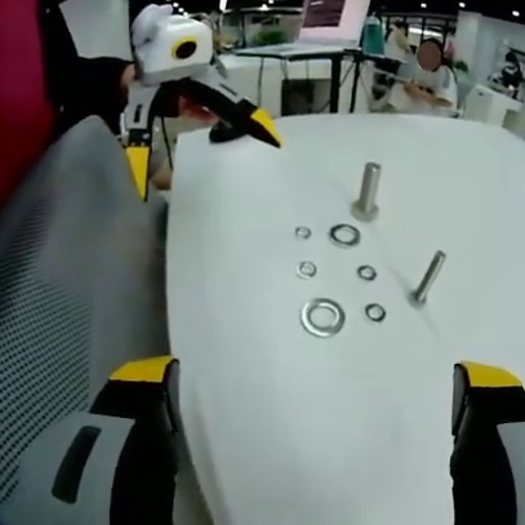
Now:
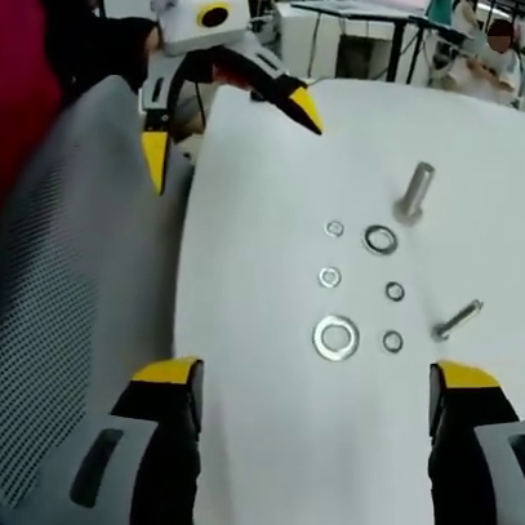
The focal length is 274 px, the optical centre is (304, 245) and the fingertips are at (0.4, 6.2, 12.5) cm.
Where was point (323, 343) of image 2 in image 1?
[311, 322]
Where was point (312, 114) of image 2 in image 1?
[271, 130]
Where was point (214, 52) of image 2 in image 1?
[184, 83]
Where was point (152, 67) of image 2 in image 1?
[132, 96]
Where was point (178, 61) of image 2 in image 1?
[154, 90]
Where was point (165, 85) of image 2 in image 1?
[144, 110]
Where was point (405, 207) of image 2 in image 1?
[362, 205]
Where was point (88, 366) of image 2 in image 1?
[82, 365]
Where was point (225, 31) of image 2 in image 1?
[193, 63]
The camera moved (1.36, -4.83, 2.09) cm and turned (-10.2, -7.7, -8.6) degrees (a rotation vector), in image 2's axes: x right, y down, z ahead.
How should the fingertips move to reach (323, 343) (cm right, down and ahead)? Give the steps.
In image 1: (311, 322)
Lens distortion: small
Corrected for the turn = (311, 322) rotated by (10.2, 7.7, 8.6) degrees = (340, 275)
Shift in y = 275 − 343 = -68 px
Pixels from centre = 275 − 245 = 30 px
Depth = (focal length × move down − pixels from centre × move ahead) ÷ shift = (274 × (-4.83) − 30 × 2.09) ÷ (-68) = (-1323.42 − 62.7) ÷ (-68) = -1386.12 ÷ (-68) = 20.4 cm
Right of the camera ≈ 1.5 cm
Down from the camera ≈ 7.6 cm
From the fingertips = (right, down, depth) − fingertips = (1.5, 7.6, 20.4) − (0.4, 6.2, 12.5) = (1.1, 1.4, 7.9) cm
Between the fingers? no
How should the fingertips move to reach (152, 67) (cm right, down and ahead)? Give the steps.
In image 1: (132, 96)
Lens distortion: significant, but it mostly cancels in the depth
Corrected for the turn = (132, 96) rotated by (10.2, 7.7, 8.6) degrees = (190, 15)
Shift in y = 15 − 67 = -52 px
Pixels from centre = 15 − 245 = -230 px
Depth = (focal length × move down − pixels from centre × move ahead) ÷ shift = (274 × (-4.83) − (-230) × 2.09) ÷ (-52) = (-1323.42 − (-480.7)) ÷ (-52) = -842.72 ÷ (-52) = 16.2 cm
Right of the camera ≈ -12.3 cm
Down from the camera ≈ -14.5 cm
From the fingertips = (right, down, depth) − fingertips = (-12.3, -14.5, 16.2) − (0.4, 6.2, 12.5) = (-12.7, -20.7, 3.7) cm
Between the fingers? no
